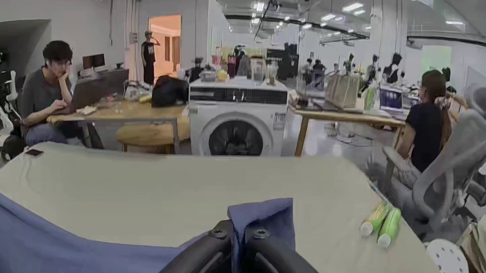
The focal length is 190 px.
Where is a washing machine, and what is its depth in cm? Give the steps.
Pixel: (239, 114)
Edge pixels: (189, 115), (285, 116)
Apparent size = sqrt((285 - 189)**2 + (116 - 115)**2) = 96 px
Physical size ~ 57.6 cm
Distance = focal length * physical size / apparent size = 190 * 57.6 / 96 = 114.0 cm
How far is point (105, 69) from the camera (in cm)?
436.8
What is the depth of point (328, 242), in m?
0.45
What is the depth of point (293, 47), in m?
6.65
